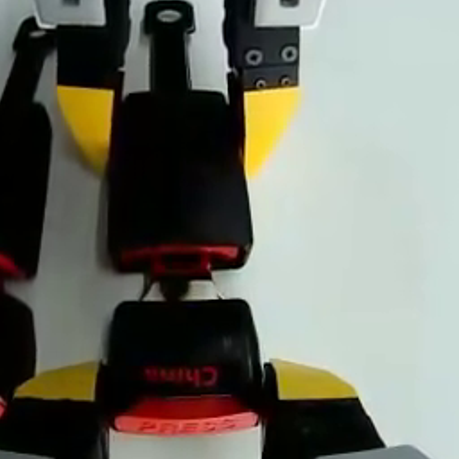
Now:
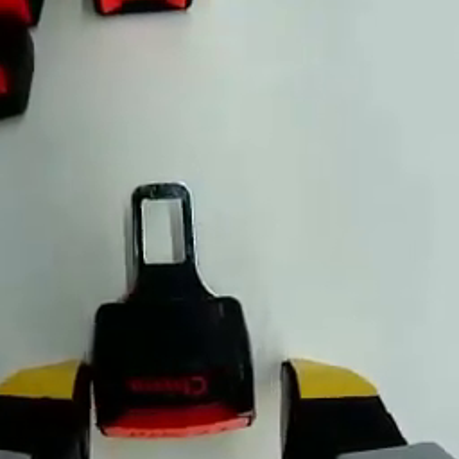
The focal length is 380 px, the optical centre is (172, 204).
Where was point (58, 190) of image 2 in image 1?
out of view
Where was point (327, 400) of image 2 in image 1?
on the gripper
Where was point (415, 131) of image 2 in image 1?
out of view
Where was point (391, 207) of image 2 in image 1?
out of view
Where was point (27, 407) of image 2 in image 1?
on the gripper
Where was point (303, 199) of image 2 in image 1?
out of view
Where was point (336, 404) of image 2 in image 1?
on the gripper
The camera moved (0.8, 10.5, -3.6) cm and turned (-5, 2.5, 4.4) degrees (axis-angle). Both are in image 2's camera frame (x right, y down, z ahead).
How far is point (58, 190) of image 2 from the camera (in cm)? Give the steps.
In image 1: out of view, so can't triangulate
Depth ≈ 15.1 cm
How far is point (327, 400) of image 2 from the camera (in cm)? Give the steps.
In image 1: it moves with the camera, so can't triangulate
Depth ≈ 7.9 cm
